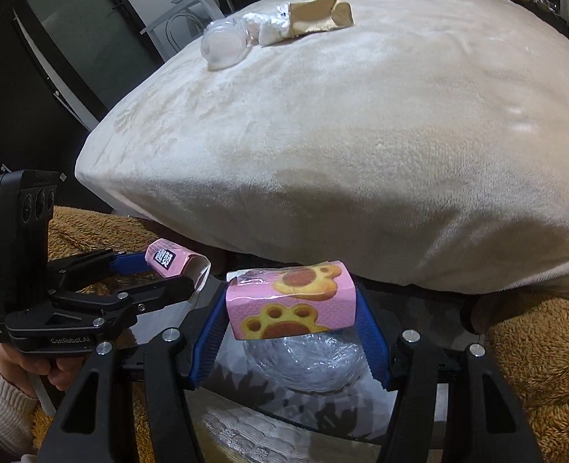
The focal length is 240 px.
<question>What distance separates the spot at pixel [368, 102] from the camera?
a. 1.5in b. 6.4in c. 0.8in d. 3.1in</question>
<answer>b</answer>
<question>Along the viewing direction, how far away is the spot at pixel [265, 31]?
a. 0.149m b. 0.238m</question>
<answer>b</answer>
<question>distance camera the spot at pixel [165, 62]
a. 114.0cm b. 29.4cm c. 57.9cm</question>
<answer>a</answer>
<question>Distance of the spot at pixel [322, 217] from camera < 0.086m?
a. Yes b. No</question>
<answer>b</answer>
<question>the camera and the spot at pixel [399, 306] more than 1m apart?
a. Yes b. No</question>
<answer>b</answer>
